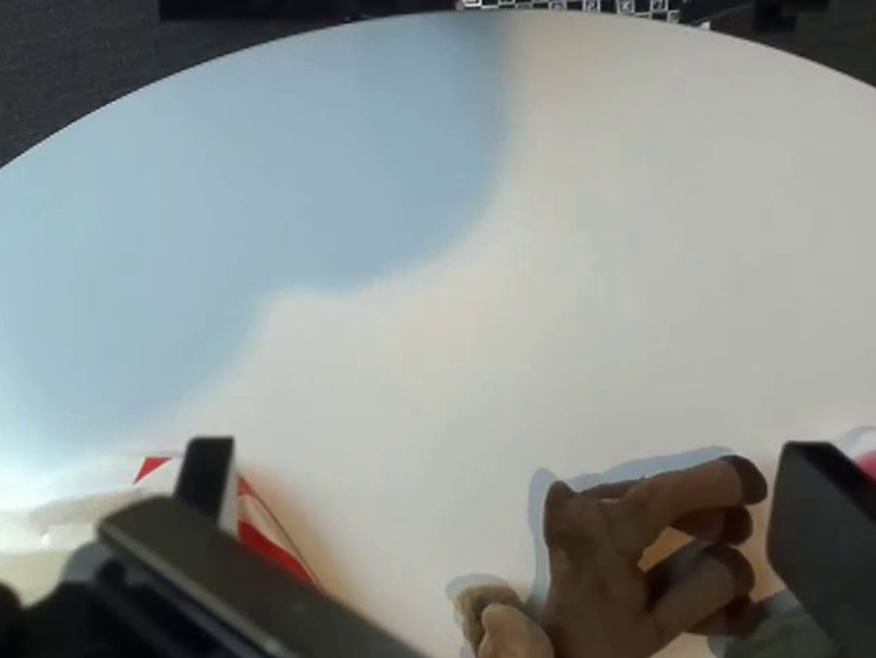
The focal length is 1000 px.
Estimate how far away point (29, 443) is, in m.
0.571
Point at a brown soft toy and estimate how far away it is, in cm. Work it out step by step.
Position in the image: (621, 608)
Opposite edges: (457, 603), (744, 559)
Span in pixels = √((744 − 457)² + (603 − 559)²) = 290 px
Physical span ≈ 15.3 cm
Depth = focal length × physical span ÷ span in pixels = 1000 × 15.3 ÷ 290 = 52.8 cm
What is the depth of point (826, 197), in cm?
54.2
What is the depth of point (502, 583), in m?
0.583
